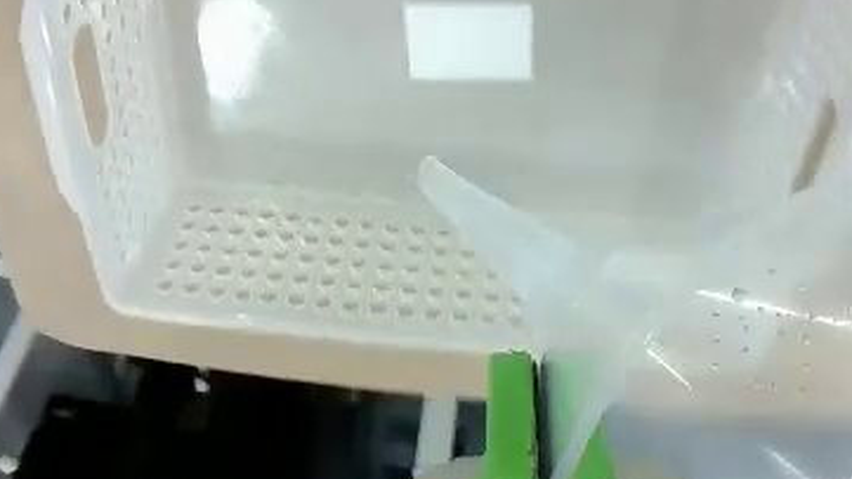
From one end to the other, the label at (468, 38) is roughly five centimetres.
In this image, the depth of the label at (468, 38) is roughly thirty-four centimetres.
